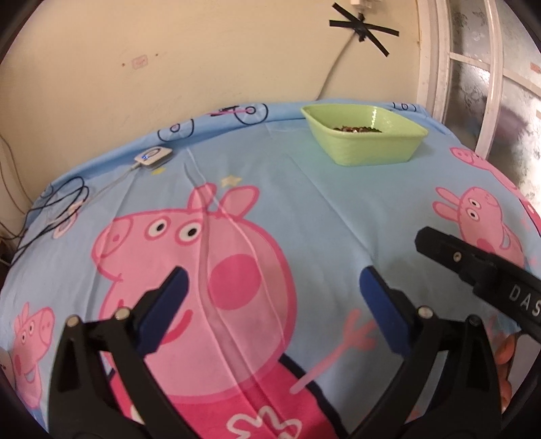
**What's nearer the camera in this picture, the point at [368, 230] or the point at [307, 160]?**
The point at [368, 230].

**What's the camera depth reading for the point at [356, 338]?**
11.0 cm.

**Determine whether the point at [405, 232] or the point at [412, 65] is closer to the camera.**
The point at [405, 232].

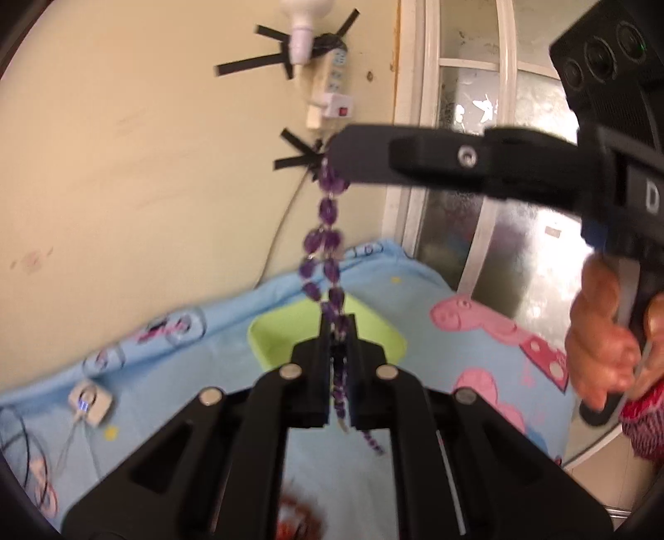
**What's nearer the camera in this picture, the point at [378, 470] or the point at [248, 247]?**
The point at [378, 470].

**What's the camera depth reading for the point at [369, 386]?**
7.3 cm.

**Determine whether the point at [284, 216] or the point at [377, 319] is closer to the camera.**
The point at [377, 319].

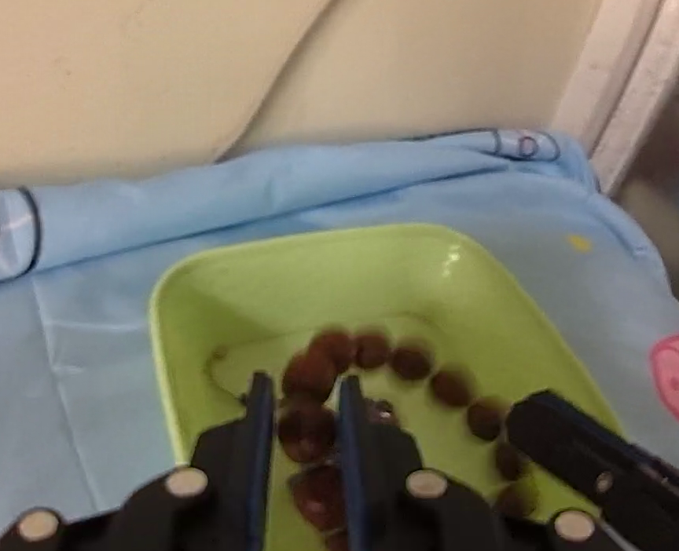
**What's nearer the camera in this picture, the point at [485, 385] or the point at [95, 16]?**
The point at [95, 16].

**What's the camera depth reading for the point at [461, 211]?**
36.1 cm.

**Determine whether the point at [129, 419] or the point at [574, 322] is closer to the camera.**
The point at [129, 419].

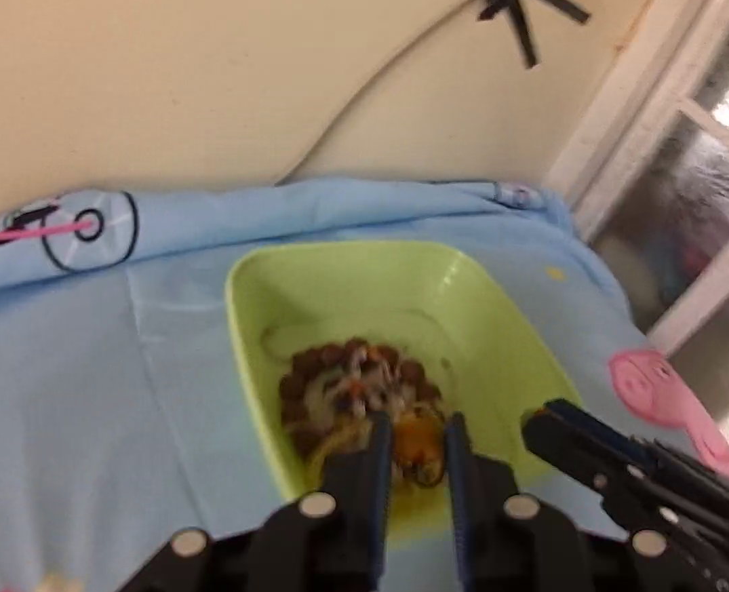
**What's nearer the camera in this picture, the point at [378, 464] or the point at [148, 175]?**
The point at [378, 464].

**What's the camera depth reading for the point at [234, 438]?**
20.4 cm.

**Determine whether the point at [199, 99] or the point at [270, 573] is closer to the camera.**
The point at [270, 573].

